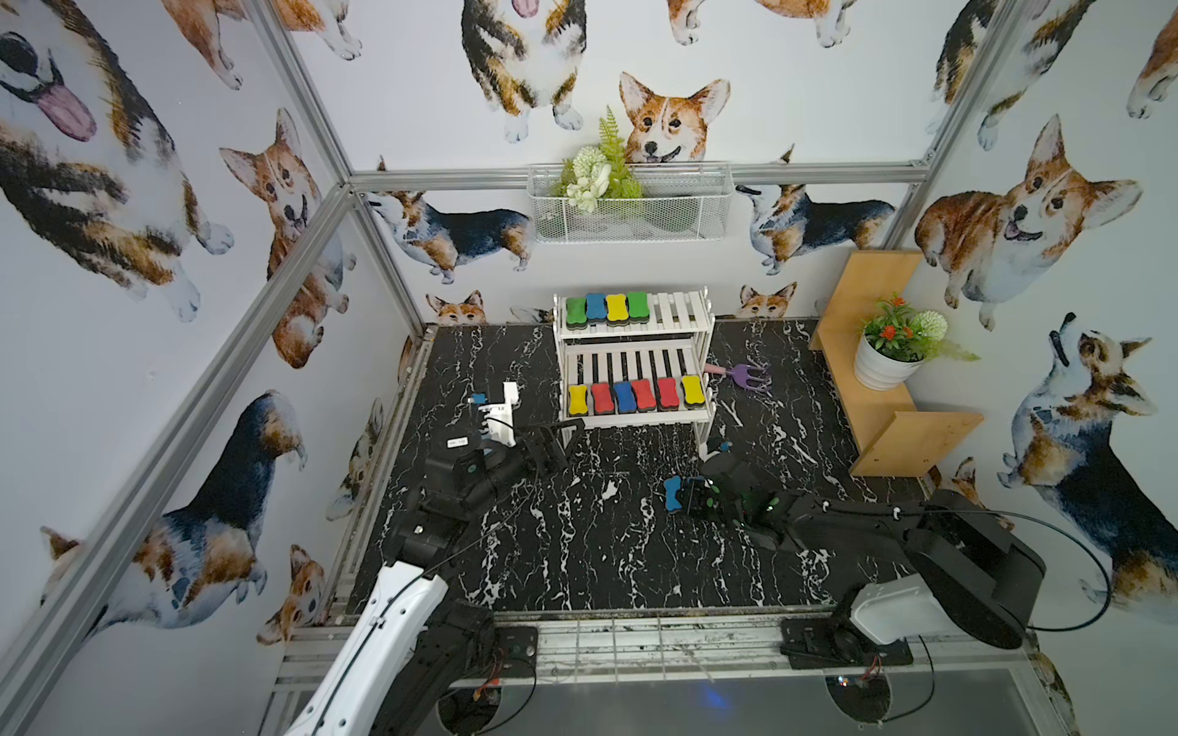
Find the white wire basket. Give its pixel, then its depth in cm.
(673, 194), 95.5 cm
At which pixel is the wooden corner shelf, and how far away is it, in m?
(891, 438), 0.831 m
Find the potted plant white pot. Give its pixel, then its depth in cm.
(896, 339), 90.1 cm
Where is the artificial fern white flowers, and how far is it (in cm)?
(593, 175), 80.6 cm
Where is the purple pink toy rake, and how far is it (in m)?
(743, 373), 1.131 m
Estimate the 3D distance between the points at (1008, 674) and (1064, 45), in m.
0.980
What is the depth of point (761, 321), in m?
1.266
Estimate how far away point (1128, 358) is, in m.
0.612
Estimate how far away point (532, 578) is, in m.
0.833
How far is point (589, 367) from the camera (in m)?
0.983
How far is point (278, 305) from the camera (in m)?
0.710
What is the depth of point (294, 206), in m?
0.798
